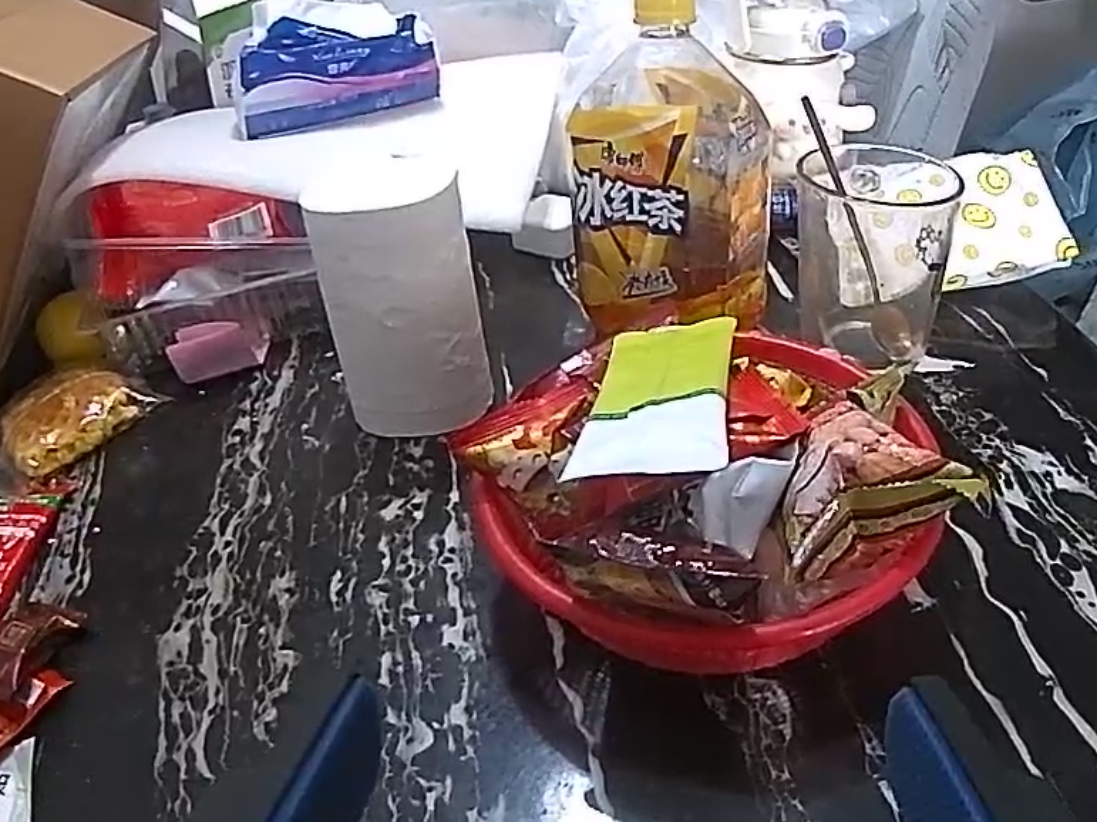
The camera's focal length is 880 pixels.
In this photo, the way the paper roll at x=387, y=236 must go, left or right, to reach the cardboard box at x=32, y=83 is left.
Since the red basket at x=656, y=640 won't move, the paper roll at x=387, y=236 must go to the right in the image to meet it.
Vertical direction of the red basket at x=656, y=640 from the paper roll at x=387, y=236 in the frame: down
